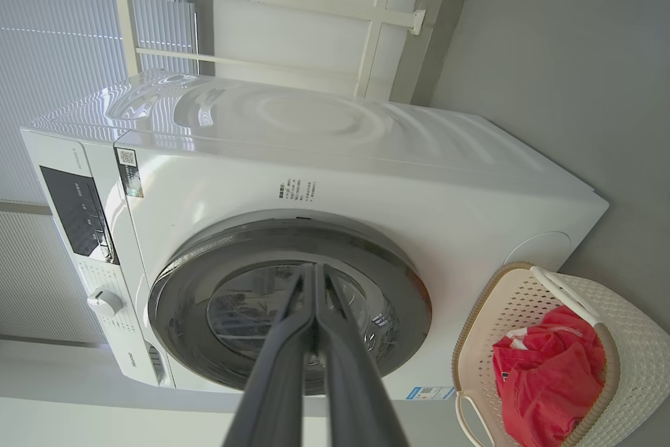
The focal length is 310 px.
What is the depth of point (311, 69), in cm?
107.0
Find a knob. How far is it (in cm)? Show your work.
Position in the image: (105, 303)
Edge pixels: (94, 292), (116, 314)
Apparent size = √((116 - 94)² + (314 - 292)²) = 31 px
Physical size ≈ 5.4 cm
Distance from the camera = focal length × physical size / apparent size = 310 × 5.4 / 31 = 54.0 cm
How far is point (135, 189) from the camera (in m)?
0.403
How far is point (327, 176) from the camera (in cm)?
38.7
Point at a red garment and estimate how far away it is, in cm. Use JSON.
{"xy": [549, 376], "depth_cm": 35.4}
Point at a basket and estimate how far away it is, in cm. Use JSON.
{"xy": [527, 290], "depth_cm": 47.3}
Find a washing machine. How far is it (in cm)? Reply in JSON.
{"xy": [221, 180], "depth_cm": 39.2}
